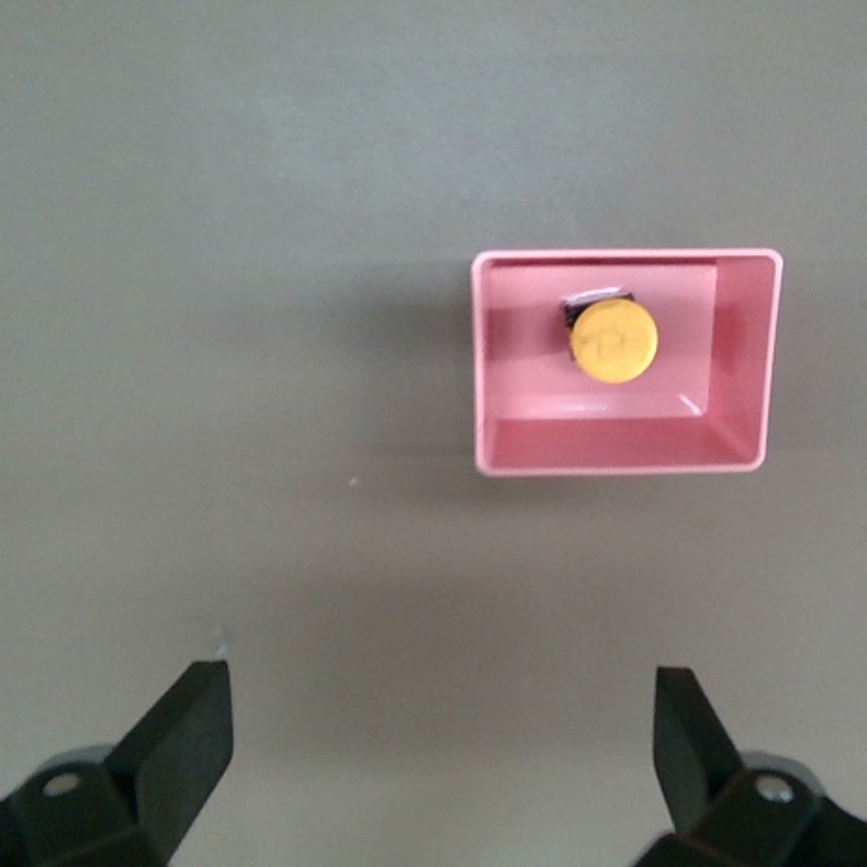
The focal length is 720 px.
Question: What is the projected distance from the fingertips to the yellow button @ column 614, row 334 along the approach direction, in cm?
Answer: 17.3cm

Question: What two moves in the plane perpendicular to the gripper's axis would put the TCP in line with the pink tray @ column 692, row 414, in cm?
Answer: right by 12.8cm and up by 3.4cm

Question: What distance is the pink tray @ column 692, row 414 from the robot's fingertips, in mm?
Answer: 296mm

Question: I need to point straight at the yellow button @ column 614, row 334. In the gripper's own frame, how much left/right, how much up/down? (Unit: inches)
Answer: right by 2.6in and up by 3.1in

